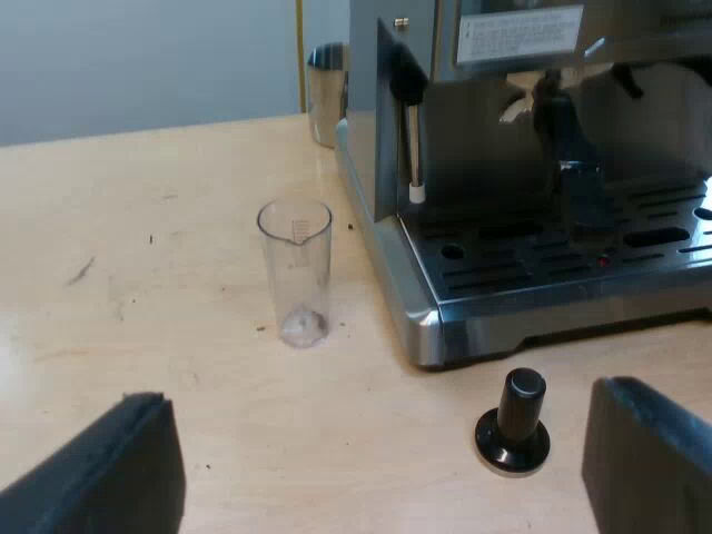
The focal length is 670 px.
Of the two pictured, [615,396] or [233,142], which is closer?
[615,396]

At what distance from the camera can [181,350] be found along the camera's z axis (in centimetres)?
52.5

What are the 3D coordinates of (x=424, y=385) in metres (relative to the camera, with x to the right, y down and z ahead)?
(0.044, 0.075, 0.498)

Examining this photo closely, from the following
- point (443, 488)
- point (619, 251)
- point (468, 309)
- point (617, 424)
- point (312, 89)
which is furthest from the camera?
point (312, 89)

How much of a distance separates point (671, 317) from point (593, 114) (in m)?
0.18

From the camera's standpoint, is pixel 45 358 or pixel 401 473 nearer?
pixel 401 473

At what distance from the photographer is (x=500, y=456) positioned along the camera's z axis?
0.44 meters

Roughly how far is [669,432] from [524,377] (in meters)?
0.33

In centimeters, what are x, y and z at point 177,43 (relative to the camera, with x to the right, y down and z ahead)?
(-29.7, -38.1, 107.9)

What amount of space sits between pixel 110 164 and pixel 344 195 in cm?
25.7

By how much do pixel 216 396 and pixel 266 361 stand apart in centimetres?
4.7

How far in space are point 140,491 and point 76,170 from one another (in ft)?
2.25

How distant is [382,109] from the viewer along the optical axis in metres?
0.50

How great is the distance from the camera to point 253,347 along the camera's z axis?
1.727 feet

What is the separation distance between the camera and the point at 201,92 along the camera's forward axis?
1143mm

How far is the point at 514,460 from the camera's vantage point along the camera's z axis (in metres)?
0.44

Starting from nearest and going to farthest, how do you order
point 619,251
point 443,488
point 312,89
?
point 443,488, point 619,251, point 312,89

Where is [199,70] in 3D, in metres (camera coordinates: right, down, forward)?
(-0.272, -0.351, 1.118)

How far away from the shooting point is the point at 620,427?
105 mm

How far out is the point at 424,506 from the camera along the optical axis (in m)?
0.43

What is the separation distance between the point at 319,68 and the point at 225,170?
145mm

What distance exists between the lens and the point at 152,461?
0.10 metres
